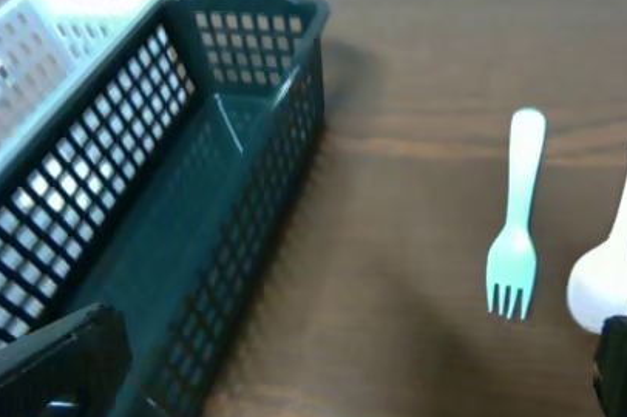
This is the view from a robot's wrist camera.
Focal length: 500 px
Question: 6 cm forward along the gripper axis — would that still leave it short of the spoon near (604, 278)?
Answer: yes

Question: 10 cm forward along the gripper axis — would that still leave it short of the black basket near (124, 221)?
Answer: yes

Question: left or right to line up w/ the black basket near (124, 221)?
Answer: left

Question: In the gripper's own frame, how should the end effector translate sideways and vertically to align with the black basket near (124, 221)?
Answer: left by 15.3 cm, then down by 9.6 cm

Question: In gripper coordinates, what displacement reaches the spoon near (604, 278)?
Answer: right by 12.7 cm, then down by 9.0 cm, then forward by 14.1 cm

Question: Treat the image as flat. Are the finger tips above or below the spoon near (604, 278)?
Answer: below

